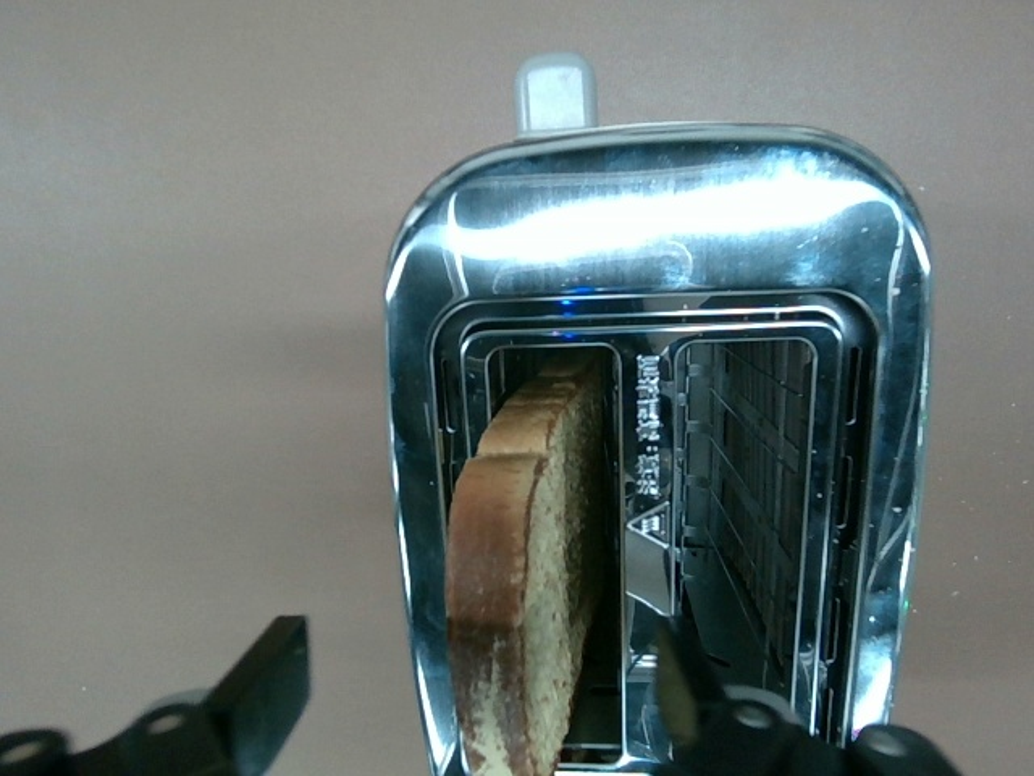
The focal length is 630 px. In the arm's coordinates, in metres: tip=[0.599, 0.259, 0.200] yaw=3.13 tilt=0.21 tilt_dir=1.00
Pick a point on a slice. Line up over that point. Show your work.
Slice: pixel (525, 545)
Where the gripper would land: (482, 631)
Error right in the image ≈ 0.014 m
Error up in the image ≈ 0.033 m
Image right, in the arm's axes = (cos(yaw), sin(yaw)) = (cos(3.13), sin(3.13)) = (-1.000, 0.012)
Image up, in the arm's axes = (-sin(yaw), cos(yaw)) = (-0.012, -1.000)
Move = error right × image right + error up × image up = 0.014 × (-1.000, 0.012) + 0.033 × (-0.012, -1.000) = (-0.014, -0.033) m
New position = tip + move = (0.599, 0.259) + (-0.014, -0.033) = (0.585, 0.226) m
Distance to move = √((-0.014)² + (-0.033)²) = 0.036 m
Already lined up (within 0.02 m)? 0.036 ≥ 0.02, so no
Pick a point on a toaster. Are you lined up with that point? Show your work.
Toaster: pixel (737, 265)
Where the gripper would land: (482, 631)
Error right in the image ≈ 0.065 m
Error up in the image ≈ 0.092 m
Image right, in the arm's axes = (cos(yaw), sin(yaw)) = (cos(3.13), sin(3.13)) = (-1.000, 0.012)
Image up, in the arm's axes = (-sin(yaw), cos(yaw)) = (-0.012, -1.000)
Move = error right × image right + error up × image up = 0.065 × (-1.000, 0.012) + 0.092 × (-0.012, -1.000) = (-0.066, -0.091) m
New position = tip + move = (0.599, 0.259) + (-0.066, -0.091) = (0.533, 0.168) m
Distance to move = √((-0.066)² + (-0.091)²) = 0.112 m
Lined up (within 0.02 m)? 0.112 ≥ 0.02, so no
